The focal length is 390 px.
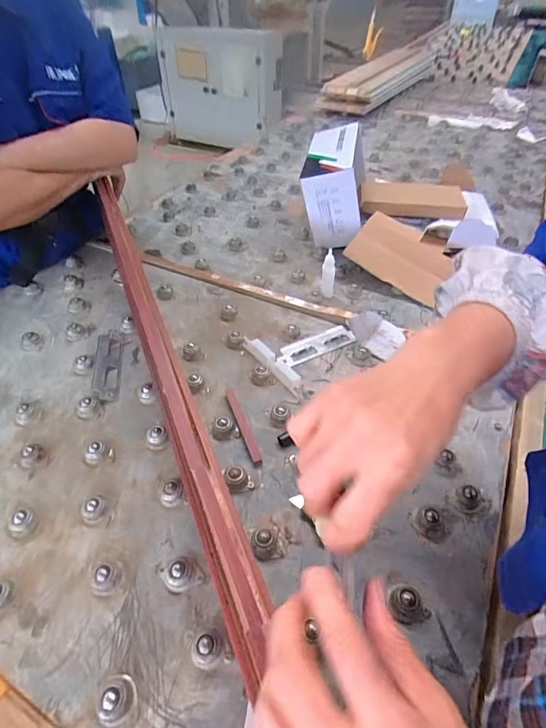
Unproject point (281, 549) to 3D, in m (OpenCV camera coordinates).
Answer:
(0.009, 0.189, 0.398)

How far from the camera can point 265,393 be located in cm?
54.4

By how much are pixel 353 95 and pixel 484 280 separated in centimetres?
151.2

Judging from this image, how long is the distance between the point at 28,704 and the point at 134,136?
0.84 m

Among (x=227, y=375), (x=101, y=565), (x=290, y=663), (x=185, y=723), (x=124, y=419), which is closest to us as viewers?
(x=290, y=663)

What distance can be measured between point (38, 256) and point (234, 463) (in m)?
0.57

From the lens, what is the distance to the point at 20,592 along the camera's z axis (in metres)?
0.38

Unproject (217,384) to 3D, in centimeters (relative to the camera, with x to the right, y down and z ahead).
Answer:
(-7.9, 3.0, 55.7)

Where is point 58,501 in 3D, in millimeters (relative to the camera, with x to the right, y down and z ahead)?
(-242, 155, 440)

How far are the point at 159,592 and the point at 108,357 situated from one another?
34.5 cm

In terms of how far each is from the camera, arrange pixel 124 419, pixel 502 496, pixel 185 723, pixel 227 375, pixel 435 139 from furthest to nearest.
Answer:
pixel 435 139
pixel 227 375
pixel 124 419
pixel 502 496
pixel 185 723

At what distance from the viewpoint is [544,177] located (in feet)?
3.51

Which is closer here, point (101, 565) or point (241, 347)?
point (101, 565)

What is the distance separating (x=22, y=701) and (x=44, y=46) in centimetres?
86.3

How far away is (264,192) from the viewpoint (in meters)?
1.02

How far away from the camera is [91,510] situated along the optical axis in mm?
419

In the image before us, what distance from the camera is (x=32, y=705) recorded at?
0.32 metres

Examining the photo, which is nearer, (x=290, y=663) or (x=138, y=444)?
(x=290, y=663)

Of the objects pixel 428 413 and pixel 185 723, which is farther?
pixel 185 723

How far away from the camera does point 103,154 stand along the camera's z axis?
0.73m

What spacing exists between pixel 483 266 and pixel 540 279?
0.04 meters

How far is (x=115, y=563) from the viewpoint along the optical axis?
39.3 centimetres

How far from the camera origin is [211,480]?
311mm
